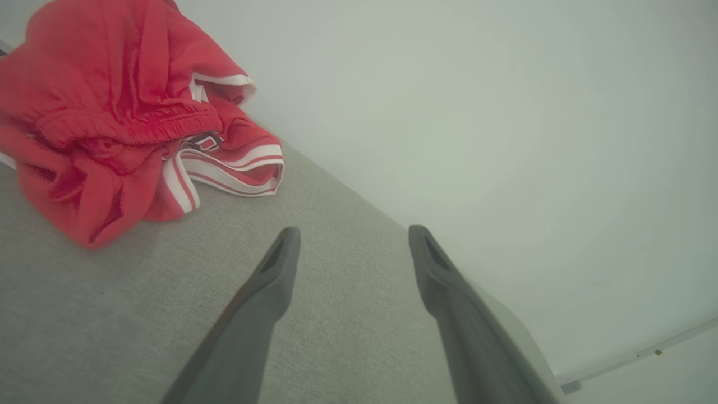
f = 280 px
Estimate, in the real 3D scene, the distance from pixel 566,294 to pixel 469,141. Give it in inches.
About 24.7 inches
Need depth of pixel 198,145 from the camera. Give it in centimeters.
About 23.6 centimeters
